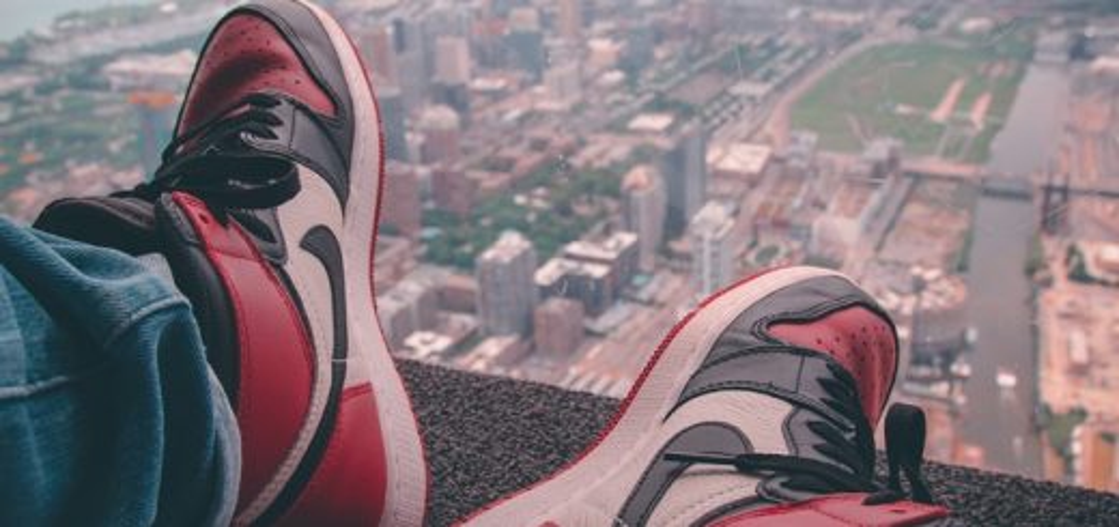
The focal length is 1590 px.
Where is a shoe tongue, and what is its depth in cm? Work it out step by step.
Pixel: (104, 222)
Edges: (39, 216), (153, 229)
Apparent size = √((153 − 39)² + (229 − 216)²) = 115 px
Actual size ≈ 4.6 cm
Depth = focal length × actual size / apparent size = 1590 × 4.6 / 115 = 63.6 cm
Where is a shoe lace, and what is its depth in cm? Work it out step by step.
Pixel: (840, 478)
Edges: (666, 459), (922, 459)
Apparent size = 922 − 666 = 256 px
Actual size ≈ 11.2 cm
Depth = focal length × actual size / apparent size = 1590 × 11.2 / 256 = 69.6 cm
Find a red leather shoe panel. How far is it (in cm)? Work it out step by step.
Pixel: (259, 349)
Edges: (199, 201), (282, 461)
Apparent size = √((282 − 199)² + (461 − 201)²) = 273 px
Actual size ≈ 11.2 cm
Depth = focal length × actual size / apparent size = 1590 × 11.2 / 273 = 65.2 cm
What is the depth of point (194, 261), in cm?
63.6
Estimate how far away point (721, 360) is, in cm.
75.6
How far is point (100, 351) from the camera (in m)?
0.558
